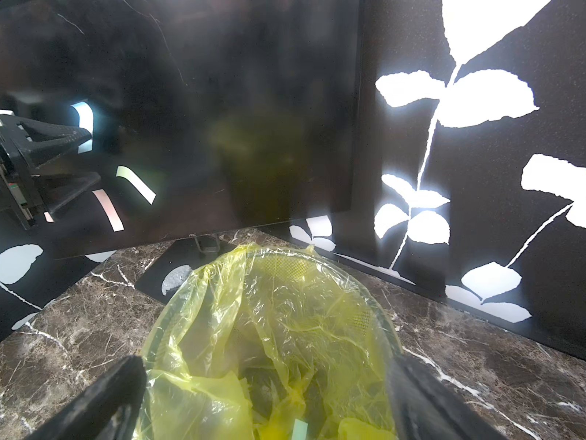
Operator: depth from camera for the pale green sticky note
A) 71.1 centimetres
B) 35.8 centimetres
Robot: B) 35.8 centimetres
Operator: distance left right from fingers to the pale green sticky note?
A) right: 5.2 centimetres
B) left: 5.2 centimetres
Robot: A) right: 5.2 centimetres
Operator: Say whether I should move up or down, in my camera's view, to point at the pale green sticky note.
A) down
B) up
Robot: A) down
